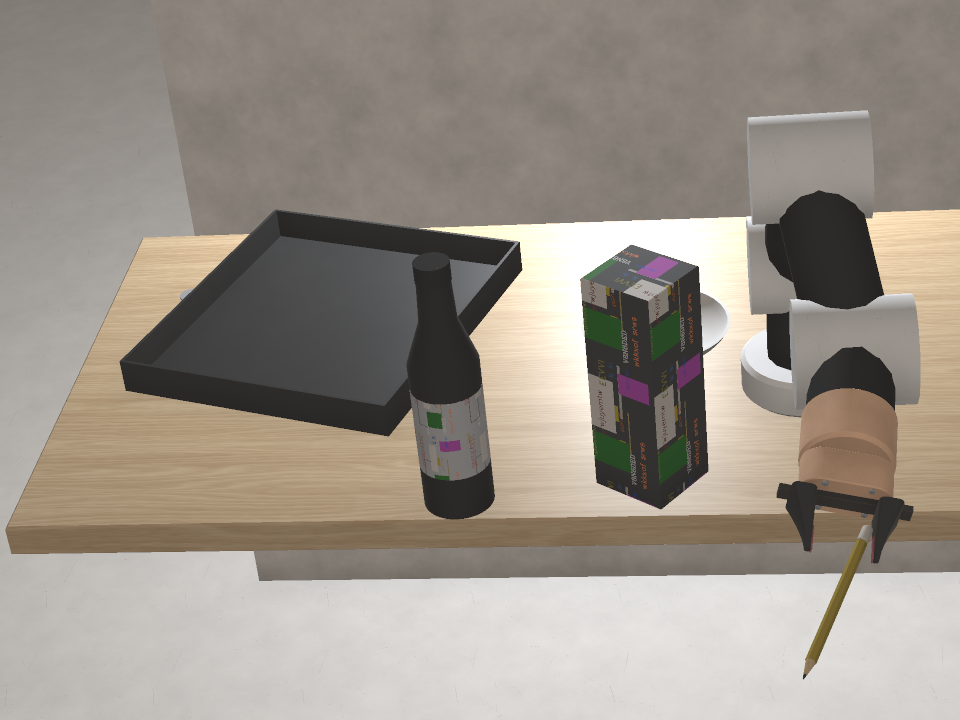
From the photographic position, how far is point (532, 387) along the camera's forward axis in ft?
6.489

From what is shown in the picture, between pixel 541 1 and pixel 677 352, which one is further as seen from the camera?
pixel 541 1

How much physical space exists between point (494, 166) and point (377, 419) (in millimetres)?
607

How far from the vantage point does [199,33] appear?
240.6 centimetres

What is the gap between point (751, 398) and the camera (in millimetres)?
1917

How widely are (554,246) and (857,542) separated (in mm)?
723

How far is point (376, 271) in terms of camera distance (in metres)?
2.182

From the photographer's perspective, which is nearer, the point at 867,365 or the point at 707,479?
the point at 867,365

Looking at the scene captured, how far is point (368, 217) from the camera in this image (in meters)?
2.510

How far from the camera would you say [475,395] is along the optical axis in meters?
1.766

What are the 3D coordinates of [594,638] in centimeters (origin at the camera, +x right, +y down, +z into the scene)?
(14.0, 34.0, 265.4)

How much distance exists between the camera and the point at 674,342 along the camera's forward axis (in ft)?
5.707

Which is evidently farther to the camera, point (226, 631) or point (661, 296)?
point (226, 631)

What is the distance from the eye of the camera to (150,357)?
81.31 inches

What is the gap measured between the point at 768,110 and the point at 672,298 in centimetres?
72.5

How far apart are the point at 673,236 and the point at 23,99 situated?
2.295m

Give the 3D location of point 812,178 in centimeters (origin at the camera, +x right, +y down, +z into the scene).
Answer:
(25.5, -13.9, 166.4)
